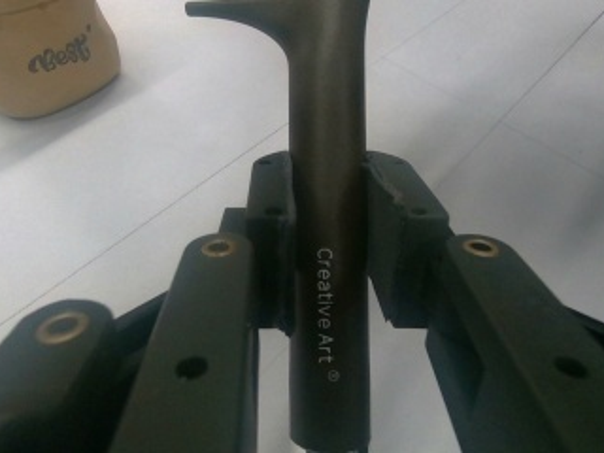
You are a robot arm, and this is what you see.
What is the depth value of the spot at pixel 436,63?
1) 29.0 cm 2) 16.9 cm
1
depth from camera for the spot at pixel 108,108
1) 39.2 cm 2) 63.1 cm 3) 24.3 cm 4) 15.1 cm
3
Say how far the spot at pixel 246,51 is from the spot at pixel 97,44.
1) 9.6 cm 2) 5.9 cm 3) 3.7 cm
1
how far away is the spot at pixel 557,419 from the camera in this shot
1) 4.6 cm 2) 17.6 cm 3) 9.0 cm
1
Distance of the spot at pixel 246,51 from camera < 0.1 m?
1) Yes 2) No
2
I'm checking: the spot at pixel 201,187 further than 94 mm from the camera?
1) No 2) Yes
2
